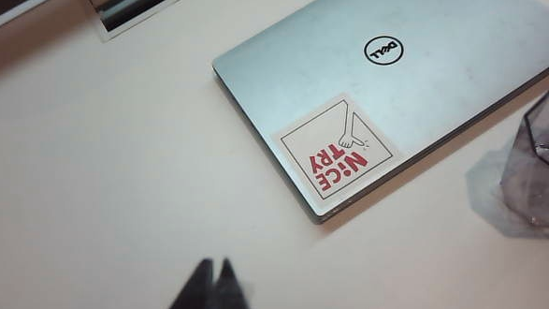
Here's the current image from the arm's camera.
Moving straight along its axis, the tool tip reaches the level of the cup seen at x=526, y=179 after 23 cm.
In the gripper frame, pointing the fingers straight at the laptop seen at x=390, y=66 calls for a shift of 14 cm to the right and 10 cm down.
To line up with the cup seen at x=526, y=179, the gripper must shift right.
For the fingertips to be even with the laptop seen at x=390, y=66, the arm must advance 34 cm.
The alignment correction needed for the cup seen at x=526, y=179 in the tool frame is 24 cm to the right and 16 cm down.
